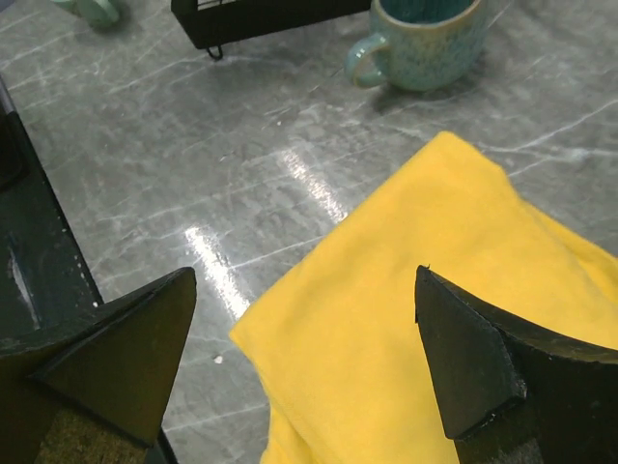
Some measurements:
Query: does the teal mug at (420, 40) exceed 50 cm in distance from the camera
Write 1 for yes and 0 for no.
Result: 0
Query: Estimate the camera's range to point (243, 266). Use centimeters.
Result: 36.1 cm
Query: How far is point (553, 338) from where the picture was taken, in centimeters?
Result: 7.9 cm
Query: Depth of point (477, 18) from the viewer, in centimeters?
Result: 31.0 cm
